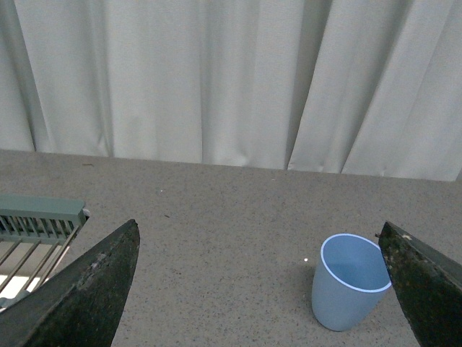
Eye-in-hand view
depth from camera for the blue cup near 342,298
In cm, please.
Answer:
30.4cm
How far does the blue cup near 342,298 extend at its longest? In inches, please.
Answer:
4.6in
